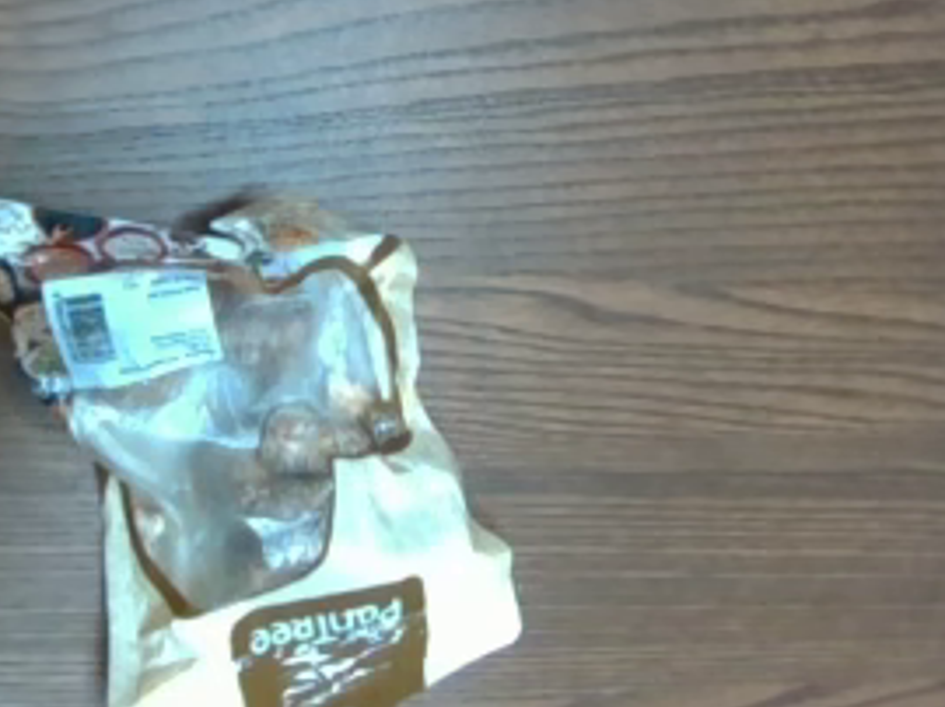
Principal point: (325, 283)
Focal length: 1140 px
in camera coordinates (x forward, y left, z up), what is the position of the white barcode label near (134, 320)? use cm.
Answer:
(34.8, 5.8, -1.1)
